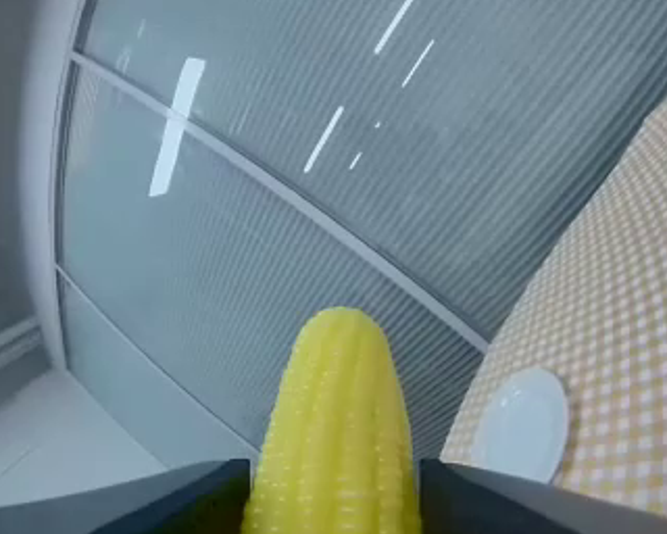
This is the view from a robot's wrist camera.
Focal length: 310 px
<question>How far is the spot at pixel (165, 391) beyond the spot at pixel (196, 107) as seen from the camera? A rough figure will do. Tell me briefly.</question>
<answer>54 centimetres behind.</answer>
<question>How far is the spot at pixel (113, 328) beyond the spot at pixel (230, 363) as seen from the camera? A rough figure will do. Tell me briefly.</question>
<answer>24 centimetres behind.</answer>
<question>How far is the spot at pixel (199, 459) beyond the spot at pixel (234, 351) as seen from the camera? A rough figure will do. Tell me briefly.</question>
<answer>44 centimetres behind.</answer>
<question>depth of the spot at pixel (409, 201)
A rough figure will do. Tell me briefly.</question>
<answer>Approximately 71 centimetres.</answer>
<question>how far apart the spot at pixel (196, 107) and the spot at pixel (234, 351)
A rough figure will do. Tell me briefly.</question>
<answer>Somewhere around 80 centimetres.</answer>
